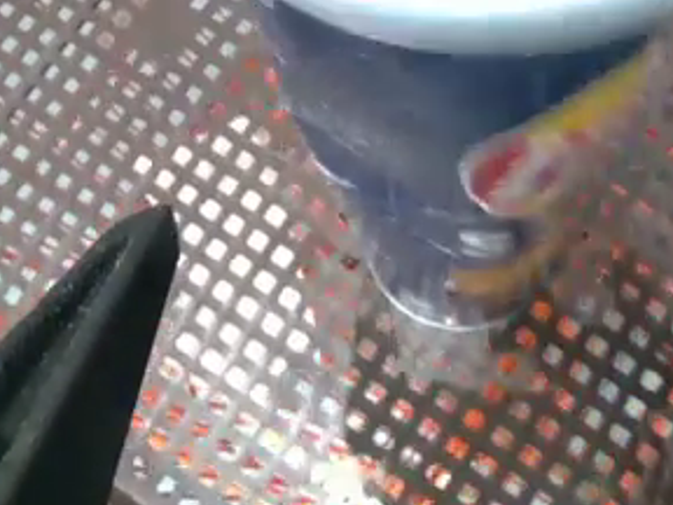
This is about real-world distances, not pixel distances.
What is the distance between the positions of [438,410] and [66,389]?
0.617ft

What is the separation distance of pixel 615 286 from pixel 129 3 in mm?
214

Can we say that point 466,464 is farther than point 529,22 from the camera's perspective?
Yes

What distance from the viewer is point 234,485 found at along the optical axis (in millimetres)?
270

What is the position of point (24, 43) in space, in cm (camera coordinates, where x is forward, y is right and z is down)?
(31.8, -12.1, -8.1)

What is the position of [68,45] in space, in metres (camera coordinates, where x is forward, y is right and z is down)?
(0.316, -0.103, -0.080)

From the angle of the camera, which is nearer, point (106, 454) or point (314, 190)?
point (106, 454)

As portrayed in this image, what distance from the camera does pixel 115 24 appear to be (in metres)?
0.31

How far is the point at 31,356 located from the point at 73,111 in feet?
0.76

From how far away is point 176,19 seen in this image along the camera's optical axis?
309 millimetres

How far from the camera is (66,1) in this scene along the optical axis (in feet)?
1.04

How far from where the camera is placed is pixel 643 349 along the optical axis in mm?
254

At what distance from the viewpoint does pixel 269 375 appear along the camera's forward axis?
0.28m

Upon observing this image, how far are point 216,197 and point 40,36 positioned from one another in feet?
0.33

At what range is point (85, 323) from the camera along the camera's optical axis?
101mm

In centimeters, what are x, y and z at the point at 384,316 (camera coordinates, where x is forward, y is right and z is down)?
(27.0, 1.7, 2.3)

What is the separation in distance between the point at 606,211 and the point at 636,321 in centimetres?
4.0

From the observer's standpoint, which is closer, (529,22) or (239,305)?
(529,22)

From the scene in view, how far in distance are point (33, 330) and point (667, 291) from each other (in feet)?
0.72

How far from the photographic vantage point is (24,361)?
0.317 feet

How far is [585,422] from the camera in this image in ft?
0.83
